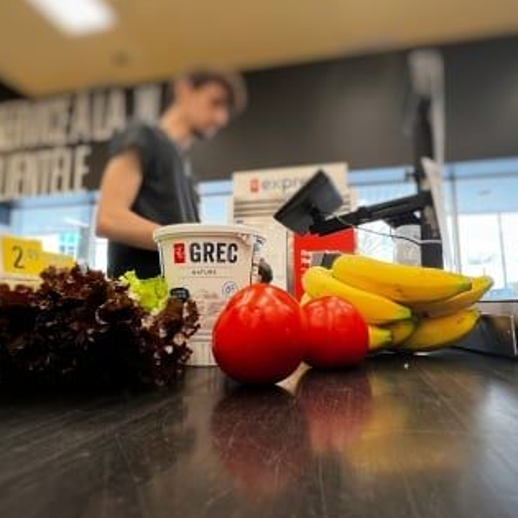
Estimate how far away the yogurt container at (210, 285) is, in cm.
59.0
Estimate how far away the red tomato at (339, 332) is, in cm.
59.3
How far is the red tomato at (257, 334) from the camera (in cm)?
47.4
